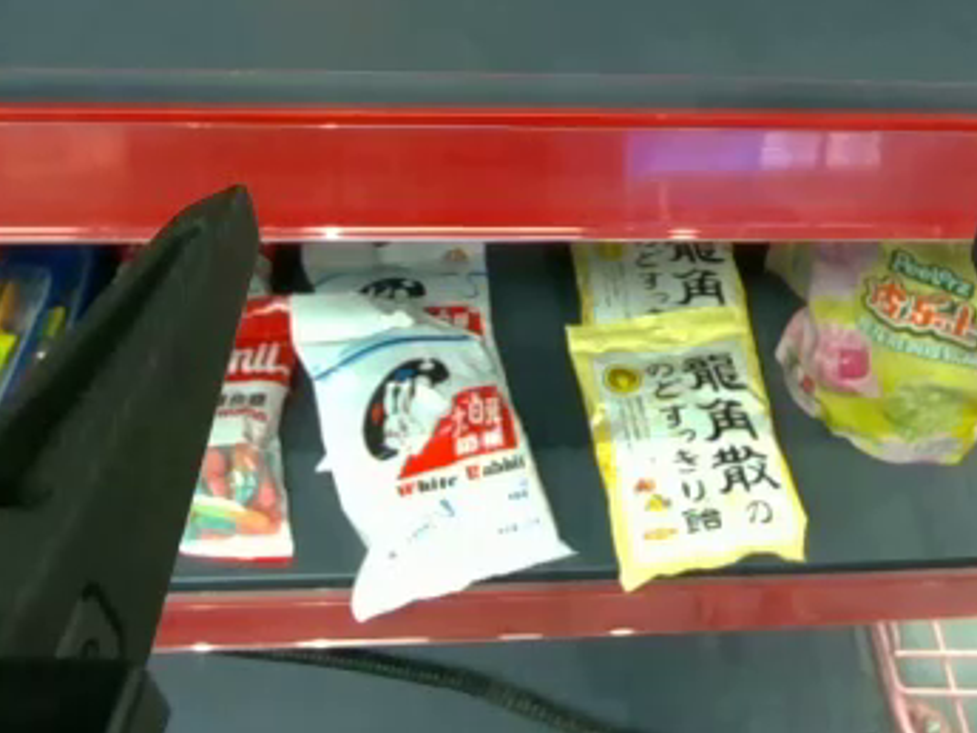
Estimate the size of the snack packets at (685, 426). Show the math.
Actual span: about 17.8 cm
Edge pixels: (660, 316), (717, 565)
Apparent span = sqrt((717 - 660)^2 + (565 - 316)^2) = 255 px
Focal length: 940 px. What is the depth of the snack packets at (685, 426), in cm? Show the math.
Depth = focal length * actual span / apparent span = 940 * 17.8 / 255 = 65.6 cm
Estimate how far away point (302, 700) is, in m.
0.868
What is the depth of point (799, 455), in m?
0.648
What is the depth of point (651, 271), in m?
0.703
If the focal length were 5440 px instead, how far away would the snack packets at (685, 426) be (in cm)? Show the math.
Depth = focal length * actual span / apparent span = 5440 * 17.8 / 255 = 379.7 cm
